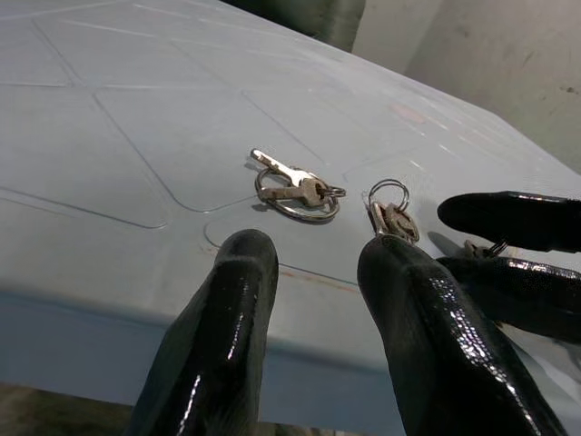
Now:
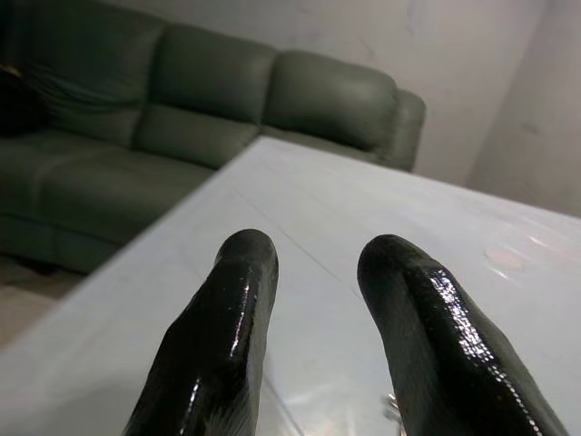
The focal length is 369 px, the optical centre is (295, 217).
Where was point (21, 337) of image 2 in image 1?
out of view
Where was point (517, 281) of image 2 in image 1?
[420, 130]
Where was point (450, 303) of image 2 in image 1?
on the gripper
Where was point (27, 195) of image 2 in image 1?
out of view
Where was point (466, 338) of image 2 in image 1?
on the gripper
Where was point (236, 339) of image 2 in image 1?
on the gripper
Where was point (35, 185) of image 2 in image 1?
out of view
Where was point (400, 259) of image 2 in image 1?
on the gripper
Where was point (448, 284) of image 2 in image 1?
on the gripper
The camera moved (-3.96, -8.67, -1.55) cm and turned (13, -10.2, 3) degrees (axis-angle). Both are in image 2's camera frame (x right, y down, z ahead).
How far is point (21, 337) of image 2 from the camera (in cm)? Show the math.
Same point in image 1: out of view, so can't triangulate
Depth by eye ~ 18.0 cm
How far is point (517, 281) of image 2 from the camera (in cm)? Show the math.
Same point in image 1: (420, 130)
Lens distortion: small
Corrected for the turn = (420, 130) rotated by (-13, 10.2, -3) degrees = (491, 204)
Parallax in y = 204 - 281 = -77 px
Pixels from centre = 204 - 217 = -13 px
Depth = (focal length * move down - pixels from centre * move ahead) / parallax = (369 * (-8.67) - (-13) * (-1.55)) / (-77) = (-3199.23 - 20.15) / (-77) = -3219.38 / (-77) = 41.8 cm
